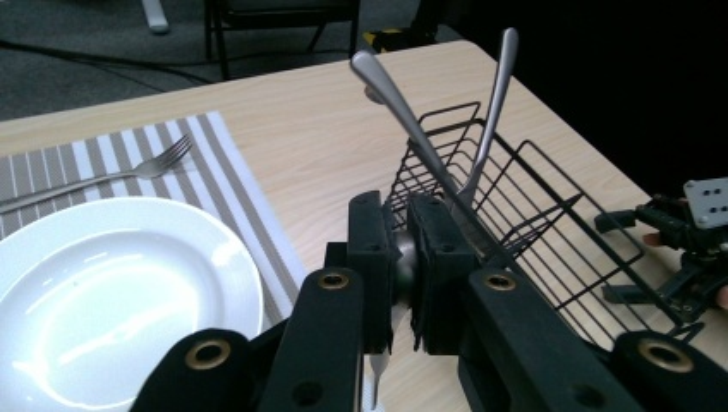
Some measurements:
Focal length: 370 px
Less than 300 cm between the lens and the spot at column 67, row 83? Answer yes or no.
yes
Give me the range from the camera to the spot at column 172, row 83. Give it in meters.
1.402 m from the camera.
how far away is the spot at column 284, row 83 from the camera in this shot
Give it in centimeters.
Estimated at 50.1 cm.
